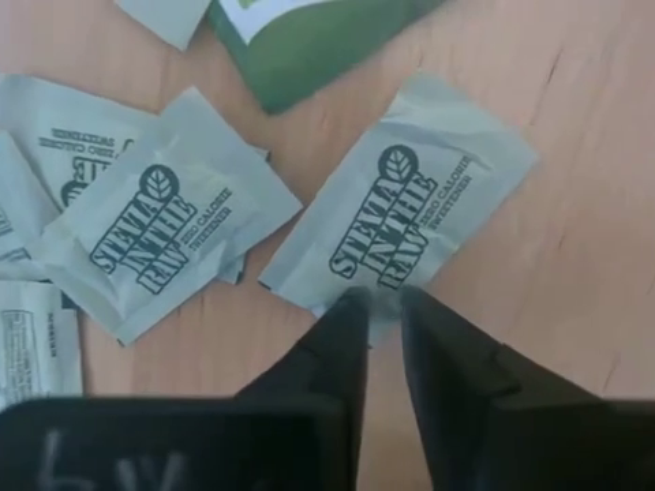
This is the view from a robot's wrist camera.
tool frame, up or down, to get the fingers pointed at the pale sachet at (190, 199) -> up
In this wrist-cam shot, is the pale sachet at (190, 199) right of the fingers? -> no
